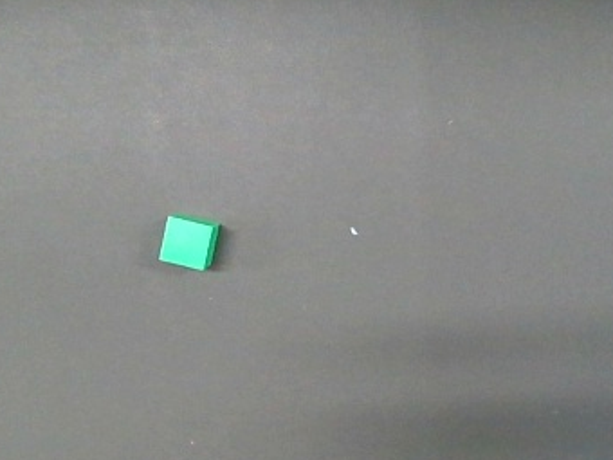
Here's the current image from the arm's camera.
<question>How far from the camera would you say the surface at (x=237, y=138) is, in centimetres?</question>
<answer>Maybe 56.6 centimetres.</answer>
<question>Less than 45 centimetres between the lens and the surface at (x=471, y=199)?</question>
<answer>No</answer>
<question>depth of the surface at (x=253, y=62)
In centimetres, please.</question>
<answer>The surface at (x=253, y=62) sits about 56.0 centimetres away.</answer>
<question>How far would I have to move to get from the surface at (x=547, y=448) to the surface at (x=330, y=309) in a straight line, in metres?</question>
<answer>Just about 0.220 metres.</answer>
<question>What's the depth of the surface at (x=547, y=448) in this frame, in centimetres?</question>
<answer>The surface at (x=547, y=448) sits about 57.3 centimetres away.</answer>
